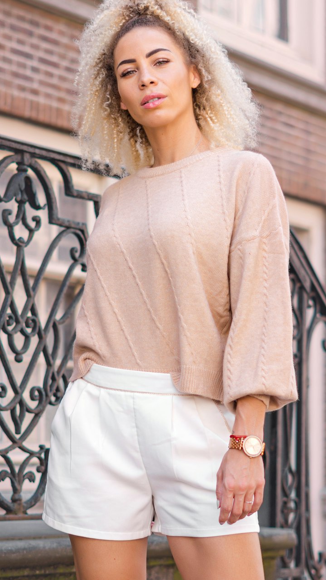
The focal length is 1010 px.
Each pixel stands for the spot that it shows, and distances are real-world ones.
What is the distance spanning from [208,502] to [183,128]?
90 cm

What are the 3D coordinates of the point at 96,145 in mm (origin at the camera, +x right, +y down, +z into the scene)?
(-179, -389, 2733)

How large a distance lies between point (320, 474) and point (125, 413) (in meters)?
6.15

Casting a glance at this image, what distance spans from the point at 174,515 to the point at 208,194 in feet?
2.36

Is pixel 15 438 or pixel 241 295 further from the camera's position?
pixel 15 438

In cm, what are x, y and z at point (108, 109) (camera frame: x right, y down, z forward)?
(-14, -48, 268)

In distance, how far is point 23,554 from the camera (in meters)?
2.93

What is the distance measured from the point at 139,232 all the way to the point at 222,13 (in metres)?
6.05

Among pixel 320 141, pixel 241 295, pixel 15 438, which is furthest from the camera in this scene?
pixel 320 141

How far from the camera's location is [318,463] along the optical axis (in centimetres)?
810

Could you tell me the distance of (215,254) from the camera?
7.46 feet

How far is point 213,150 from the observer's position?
244 centimetres

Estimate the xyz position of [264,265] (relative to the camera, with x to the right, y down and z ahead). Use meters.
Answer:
(0.22, -0.05, 2.23)

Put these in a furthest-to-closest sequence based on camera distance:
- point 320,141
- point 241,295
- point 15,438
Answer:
point 320,141 → point 15,438 → point 241,295

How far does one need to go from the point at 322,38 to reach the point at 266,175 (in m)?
6.59

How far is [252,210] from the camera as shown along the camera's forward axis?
2.25 m

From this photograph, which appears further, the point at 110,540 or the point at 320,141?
the point at 320,141

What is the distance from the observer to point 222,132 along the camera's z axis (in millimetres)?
2553

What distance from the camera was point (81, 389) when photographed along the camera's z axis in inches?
92.9

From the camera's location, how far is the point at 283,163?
25.9ft

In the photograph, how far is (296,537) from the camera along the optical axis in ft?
13.2

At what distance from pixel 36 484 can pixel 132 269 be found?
4.11 metres
